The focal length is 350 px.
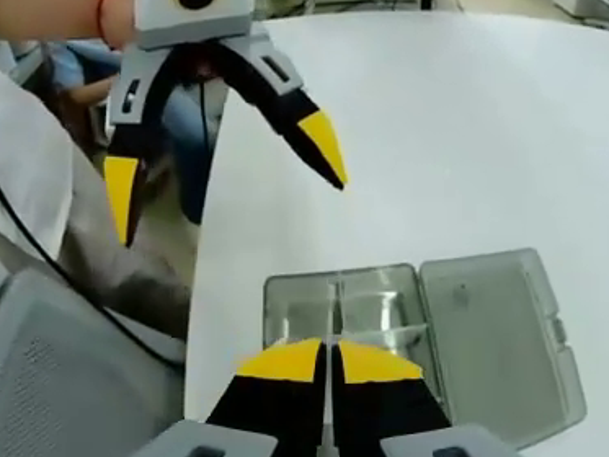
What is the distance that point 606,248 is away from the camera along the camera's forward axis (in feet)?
0.89

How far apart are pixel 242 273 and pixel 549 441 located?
1.034ft

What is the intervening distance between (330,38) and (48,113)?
0.51 metres

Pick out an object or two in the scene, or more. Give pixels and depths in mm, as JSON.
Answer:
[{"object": "box", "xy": [332, 301], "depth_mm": 291}]

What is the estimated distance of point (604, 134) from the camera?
1.193ft

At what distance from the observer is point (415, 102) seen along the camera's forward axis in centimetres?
43.6

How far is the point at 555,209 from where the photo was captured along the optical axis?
1.019 ft

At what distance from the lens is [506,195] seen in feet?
1.09

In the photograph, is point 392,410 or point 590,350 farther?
point 590,350

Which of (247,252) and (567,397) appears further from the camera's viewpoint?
(247,252)

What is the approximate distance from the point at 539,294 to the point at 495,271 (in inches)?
1.80

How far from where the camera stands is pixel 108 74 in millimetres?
911

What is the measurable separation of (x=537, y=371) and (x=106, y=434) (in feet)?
1.08

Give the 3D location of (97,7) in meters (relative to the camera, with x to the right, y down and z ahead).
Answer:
(-0.182, -0.179, 0.209)

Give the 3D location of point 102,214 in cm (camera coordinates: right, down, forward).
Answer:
(-20.5, -0.9, 30.8)

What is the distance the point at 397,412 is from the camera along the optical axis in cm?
7.2

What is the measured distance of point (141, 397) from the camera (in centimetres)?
23.1

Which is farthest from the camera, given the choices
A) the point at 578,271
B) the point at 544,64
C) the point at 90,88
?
the point at 90,88
